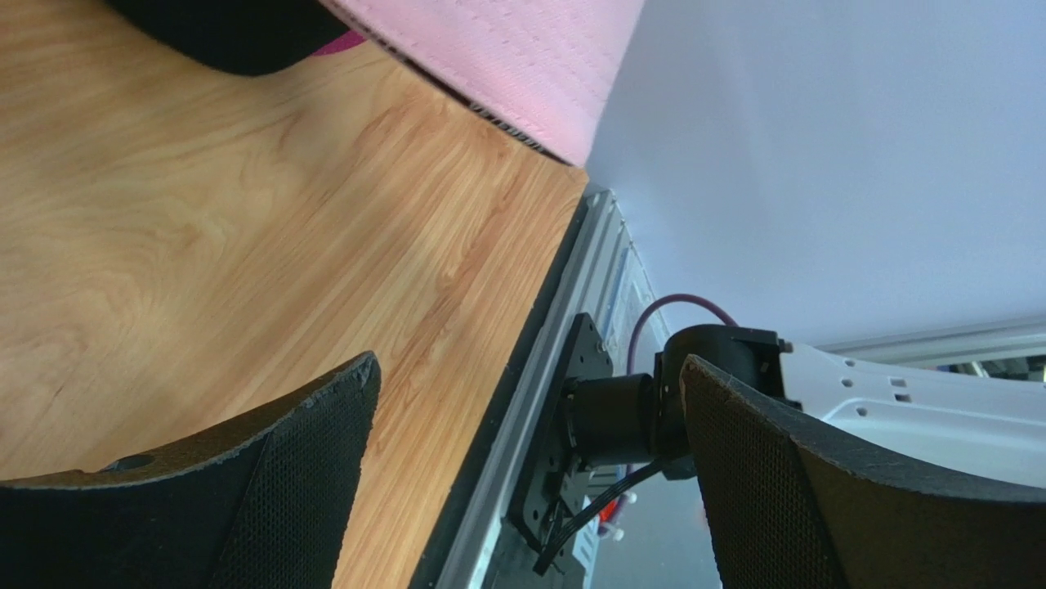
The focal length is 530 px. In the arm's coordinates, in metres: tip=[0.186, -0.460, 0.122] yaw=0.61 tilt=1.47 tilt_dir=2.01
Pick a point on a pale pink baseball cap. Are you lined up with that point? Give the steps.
Pale pink baseball cap: pixel (520, 56)
Spot straight below the gripper: (279, 419)
Error right in the picture ≈ -0.048 m (measured parallel to the ground, though from here the point appears right of the landing spot)
Error up in the picture ≈ 0.060 m
Picture right, in the arm's axes = (cos(yaw), sin(yaw)) = (cos(0.61), sin(0.61)) = (0.820, 0.573)
Picture up, in the arm's axes = (-sin(yaw), cos(yaw)) = (-0.573, 0.820)
Move = error right * picture right + error up * picture up = -0.048 * (0.820, 0.573) + 0.060 * (-0.573, 0.820) = (-0.074, 0.022) m
Goal = tip + move = (0.186, -0.460) + (-0.074, 0.022) = (0.112, -0.438) m
Distance to move = sqrt((-0.074)^2 + 0.022^2) = 0.077 m
Lined up (within 0.02 m)? 0.077 >= 0.02, so no
